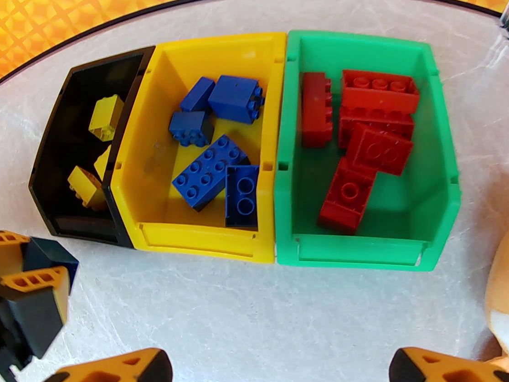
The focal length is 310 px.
Assuming x increases rightward, does the red oblong lego at (364, 90) have a smaller x-coordinate than the image's centre pixel?
Options: no | yes
no

If the image were cropped to keep only x >= width / 2, would the red oblong lego at (364, 90) be cut out?
Options: no | yes
no

